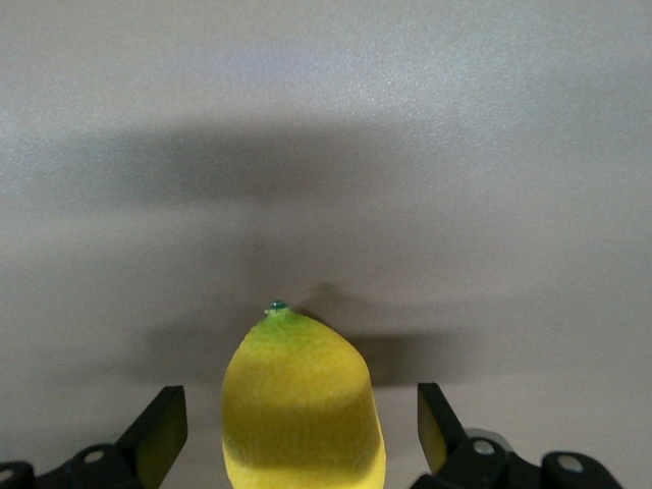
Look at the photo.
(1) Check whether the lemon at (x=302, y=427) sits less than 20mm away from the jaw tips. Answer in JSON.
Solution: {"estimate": false}
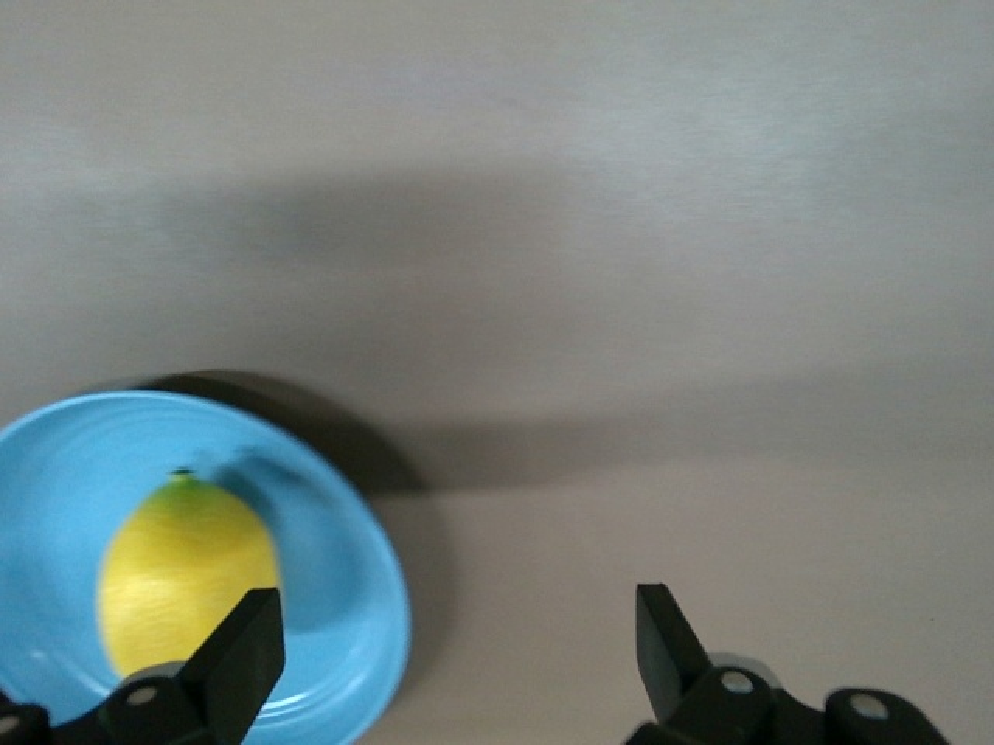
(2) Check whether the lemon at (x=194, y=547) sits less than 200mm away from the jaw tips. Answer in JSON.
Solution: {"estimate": true}
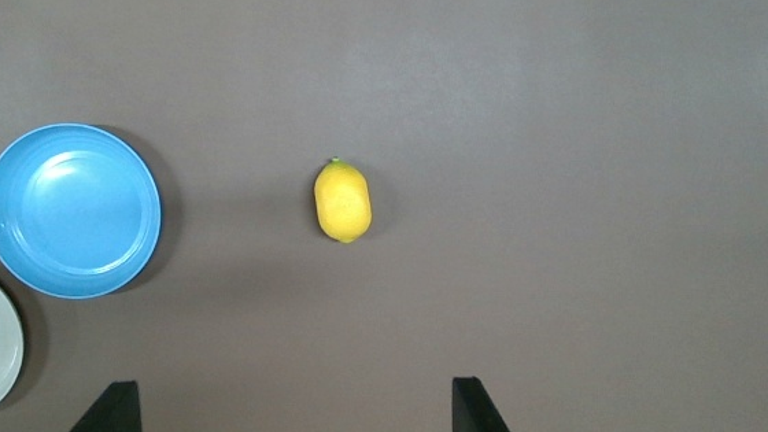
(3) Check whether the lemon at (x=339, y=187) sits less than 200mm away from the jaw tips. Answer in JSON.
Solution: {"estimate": false}
